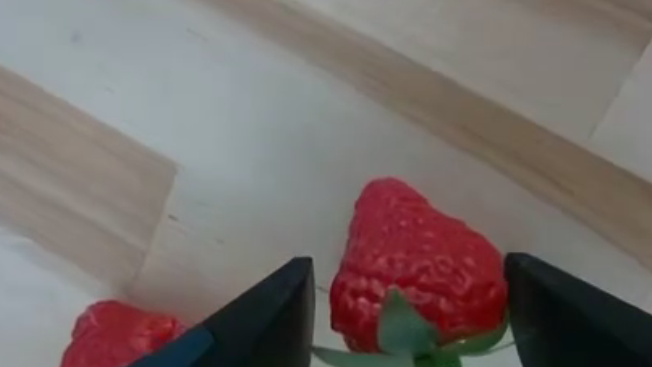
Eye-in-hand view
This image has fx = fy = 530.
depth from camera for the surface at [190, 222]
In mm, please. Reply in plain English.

The surface at [190, 222] has a depth from the camera of 118 mm.

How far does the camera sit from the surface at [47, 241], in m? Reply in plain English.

The depth of the surface at [47, 241] is 0.129 m.

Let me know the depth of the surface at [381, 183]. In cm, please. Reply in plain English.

From the lens, the surface at [381, 183] is about 10.4 cm away.

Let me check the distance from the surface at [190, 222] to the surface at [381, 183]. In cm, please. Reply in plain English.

The actual distance between the surface at [190, 222] and the surface at [381, 183] is close to 4.4 cm.

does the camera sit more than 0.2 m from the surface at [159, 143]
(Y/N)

N

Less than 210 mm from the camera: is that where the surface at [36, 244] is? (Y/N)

Y

